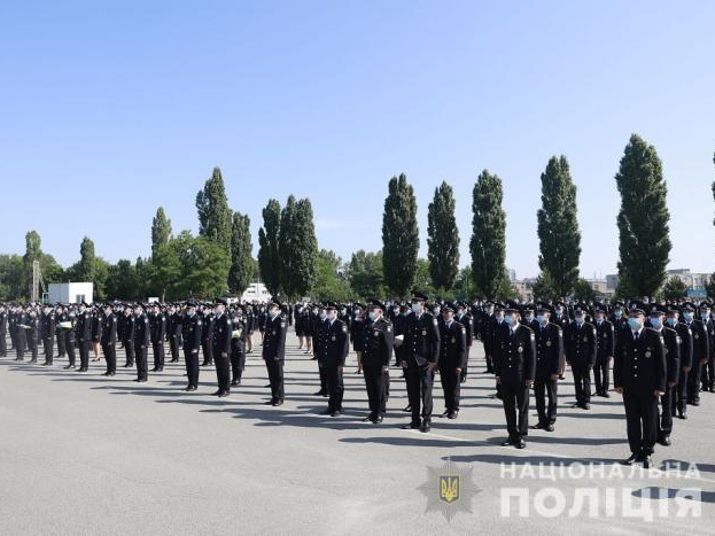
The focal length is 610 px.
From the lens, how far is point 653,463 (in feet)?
24.6

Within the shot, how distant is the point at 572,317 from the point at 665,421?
446 centimetres

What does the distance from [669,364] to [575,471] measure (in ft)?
6.71

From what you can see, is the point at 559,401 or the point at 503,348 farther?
the point at 559,401

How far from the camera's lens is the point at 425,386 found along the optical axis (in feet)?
31.2

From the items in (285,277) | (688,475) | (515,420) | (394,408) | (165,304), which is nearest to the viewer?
(688,475)

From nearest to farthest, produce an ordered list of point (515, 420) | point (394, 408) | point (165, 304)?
1. point (515, 420)
2. point (394, 408)
3. point (165, 304)

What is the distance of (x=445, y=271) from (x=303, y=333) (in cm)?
2935

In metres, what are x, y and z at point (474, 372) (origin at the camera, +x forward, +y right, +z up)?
(17.24, 3.31, -2.96)

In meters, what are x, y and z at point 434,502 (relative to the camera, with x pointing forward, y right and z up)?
(6.02, 0.76, -2.32)

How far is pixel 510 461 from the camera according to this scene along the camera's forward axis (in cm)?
753

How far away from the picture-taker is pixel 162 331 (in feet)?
58.2

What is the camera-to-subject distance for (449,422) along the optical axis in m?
10.1

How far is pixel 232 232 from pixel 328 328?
57.9 m

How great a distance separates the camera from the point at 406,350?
9913 mm

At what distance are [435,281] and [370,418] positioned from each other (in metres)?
43.1

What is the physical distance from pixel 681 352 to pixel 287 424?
6.76 metres

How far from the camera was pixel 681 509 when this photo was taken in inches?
227

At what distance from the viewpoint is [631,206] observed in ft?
139

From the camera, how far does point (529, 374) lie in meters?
8.46

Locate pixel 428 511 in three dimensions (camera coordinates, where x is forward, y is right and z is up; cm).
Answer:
(577, 67, -231)

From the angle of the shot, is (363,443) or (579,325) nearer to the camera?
(363,443)

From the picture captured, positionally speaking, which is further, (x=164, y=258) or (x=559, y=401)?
(x=164, y=258)
